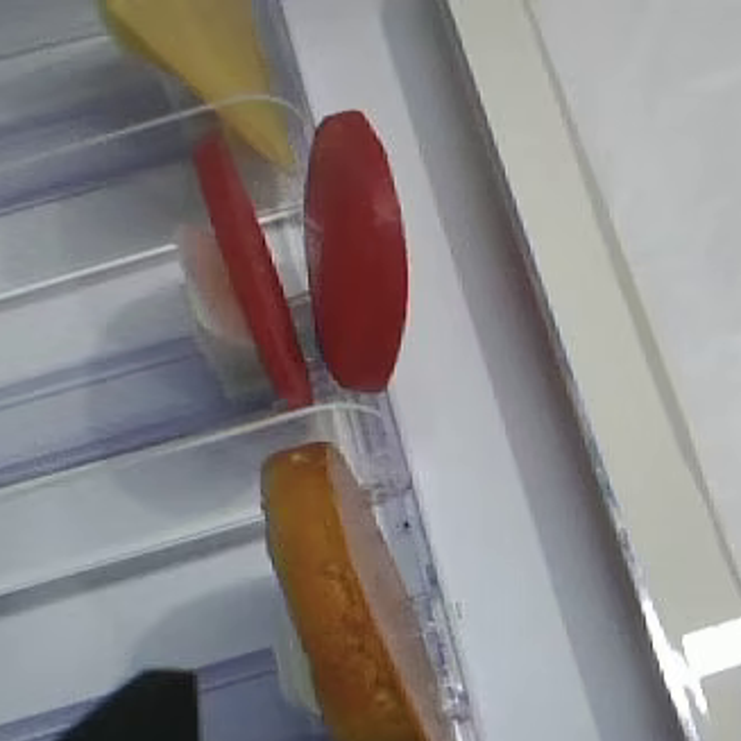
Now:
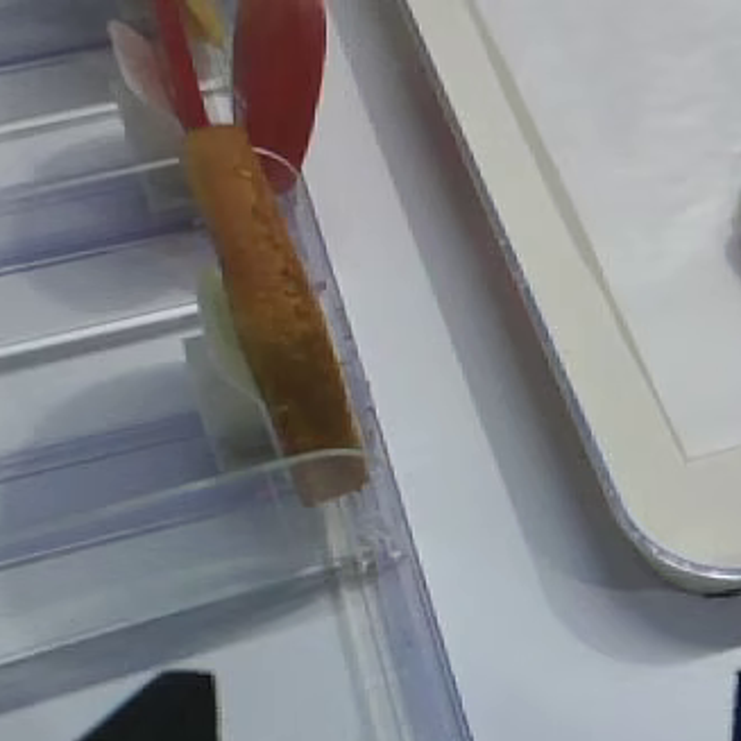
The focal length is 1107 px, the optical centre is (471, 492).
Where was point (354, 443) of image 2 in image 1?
out of view
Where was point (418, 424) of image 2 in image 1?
[509, 660]
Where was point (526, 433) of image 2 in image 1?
[621, 674]
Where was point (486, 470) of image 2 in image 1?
[579, 718]
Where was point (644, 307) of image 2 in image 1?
out of view
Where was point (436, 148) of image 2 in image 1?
[523, 300]
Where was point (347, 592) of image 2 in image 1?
out of view
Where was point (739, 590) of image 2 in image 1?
out of view
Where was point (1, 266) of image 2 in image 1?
[80, 456]
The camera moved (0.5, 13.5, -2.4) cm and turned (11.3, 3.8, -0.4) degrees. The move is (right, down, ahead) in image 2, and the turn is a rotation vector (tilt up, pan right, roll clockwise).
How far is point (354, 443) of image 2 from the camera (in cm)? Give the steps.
Match in image 1: out of view, so can't triangulate
Depth ≈ 27.0 cm
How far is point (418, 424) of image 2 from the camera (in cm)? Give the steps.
Match in image 1: (509, 660)
Lens distortion: small
With the camera's turn undone = (509, 660) rotated by (-11.3, -3.8, 0.4) degrees = (433, 893)
Parallax in y = 893 − 424 = 469 px
Pixels from centre = 893 − 492 = 401 px
Depth = (focal length × move down − pixels from centre × move ahead) ÷ parallax = (1107 × 13.5 − 401 × (-2.4)) ÷ 469 = (14944.5 − (-962.4)) ÷ 469 = 15906.9 ÷ 469 = 33.9 cm
